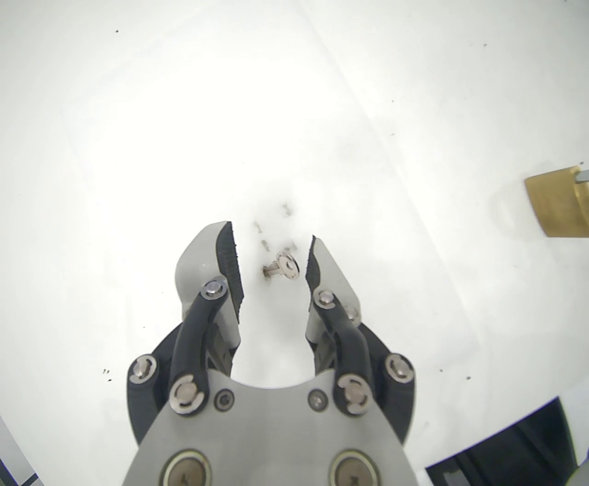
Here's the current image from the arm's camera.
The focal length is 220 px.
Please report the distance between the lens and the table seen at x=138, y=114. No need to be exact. Around 16 cm.
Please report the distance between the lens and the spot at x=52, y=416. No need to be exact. Around 18 cm.
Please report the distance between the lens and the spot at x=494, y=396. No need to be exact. Around 15 cm.
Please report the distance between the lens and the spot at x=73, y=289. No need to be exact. Around 17 cm.
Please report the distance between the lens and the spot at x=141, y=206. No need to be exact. Around 17 cm.
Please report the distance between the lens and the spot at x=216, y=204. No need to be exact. Around 16 cm.
